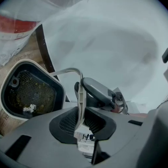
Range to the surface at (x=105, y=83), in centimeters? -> roughly 36.1 cm
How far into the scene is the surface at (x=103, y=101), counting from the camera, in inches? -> roughly 4.3 in
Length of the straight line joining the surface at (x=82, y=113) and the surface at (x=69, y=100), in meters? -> roughly 0.510 m
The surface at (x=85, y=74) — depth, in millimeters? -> roughly 345 mm
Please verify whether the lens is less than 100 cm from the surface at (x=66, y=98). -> yes
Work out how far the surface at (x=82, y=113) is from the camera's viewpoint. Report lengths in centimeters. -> roughly 9.7 cm
